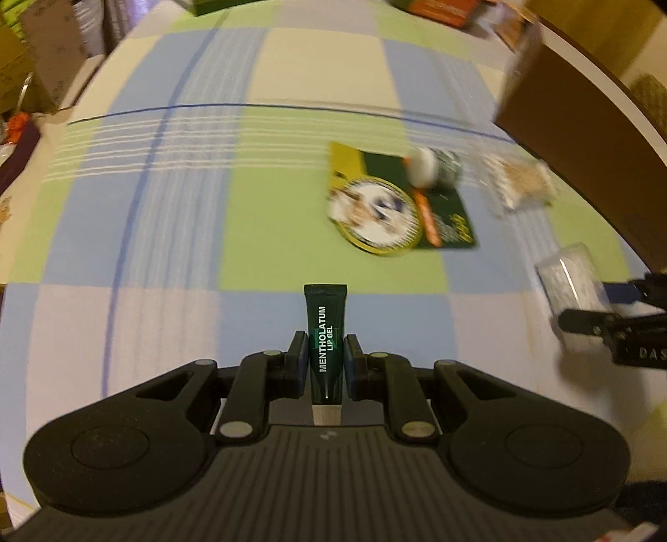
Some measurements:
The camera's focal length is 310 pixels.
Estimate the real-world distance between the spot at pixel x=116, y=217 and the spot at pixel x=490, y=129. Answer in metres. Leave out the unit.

0.366

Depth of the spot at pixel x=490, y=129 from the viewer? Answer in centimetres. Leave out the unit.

28.7

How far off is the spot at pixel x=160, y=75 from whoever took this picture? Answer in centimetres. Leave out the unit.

24.8

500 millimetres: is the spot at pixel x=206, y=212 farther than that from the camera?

no

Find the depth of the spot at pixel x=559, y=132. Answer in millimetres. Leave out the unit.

243

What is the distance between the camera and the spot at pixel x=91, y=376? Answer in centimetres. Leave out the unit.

14.3

